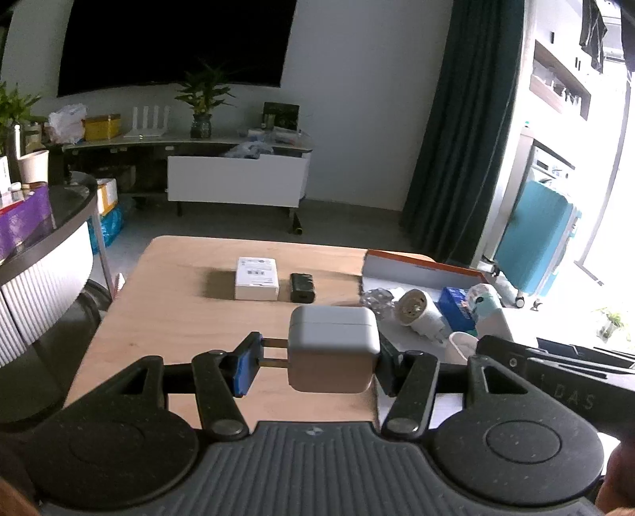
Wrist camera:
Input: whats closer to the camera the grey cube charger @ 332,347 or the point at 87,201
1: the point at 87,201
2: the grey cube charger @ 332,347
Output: 2: the grey cube charger @ 332,347
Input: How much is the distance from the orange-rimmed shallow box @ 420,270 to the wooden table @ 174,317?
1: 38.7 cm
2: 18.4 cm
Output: 1: 38.7 cm
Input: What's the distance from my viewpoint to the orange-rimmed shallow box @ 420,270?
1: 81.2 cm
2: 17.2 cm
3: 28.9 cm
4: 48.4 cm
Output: 4: 48.4 cm
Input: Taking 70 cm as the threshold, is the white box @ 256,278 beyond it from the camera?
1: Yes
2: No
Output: 2: No
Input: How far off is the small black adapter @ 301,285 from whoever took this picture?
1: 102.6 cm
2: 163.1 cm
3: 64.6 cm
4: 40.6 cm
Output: 4: 40.6 cm
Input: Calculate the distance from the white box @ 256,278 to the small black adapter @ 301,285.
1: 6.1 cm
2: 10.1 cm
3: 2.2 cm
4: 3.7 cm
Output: 1: 6.1 cm
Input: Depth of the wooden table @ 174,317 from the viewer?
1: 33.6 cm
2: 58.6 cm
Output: 1: 33.6 cm
